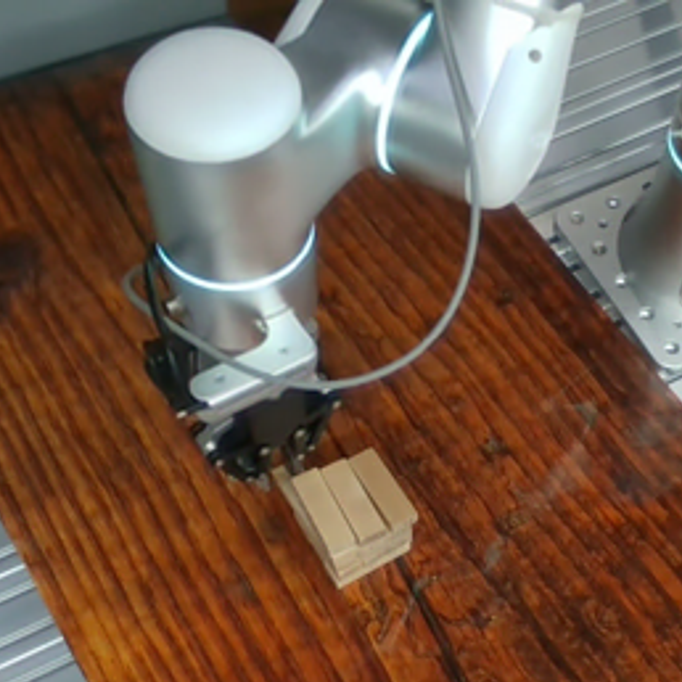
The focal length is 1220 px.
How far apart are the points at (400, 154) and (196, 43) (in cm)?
15.0
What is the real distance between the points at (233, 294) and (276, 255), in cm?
4.2
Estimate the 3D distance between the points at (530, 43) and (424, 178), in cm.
10.3
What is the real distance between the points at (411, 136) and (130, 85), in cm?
17.0
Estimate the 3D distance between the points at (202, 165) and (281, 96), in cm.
5.6
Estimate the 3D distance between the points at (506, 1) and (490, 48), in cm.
2.7
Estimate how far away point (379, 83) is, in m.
0.705
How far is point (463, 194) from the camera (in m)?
0.738
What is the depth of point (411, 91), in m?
0.709
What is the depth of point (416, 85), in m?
0.708
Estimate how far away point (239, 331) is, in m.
0.784
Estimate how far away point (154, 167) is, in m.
0.668
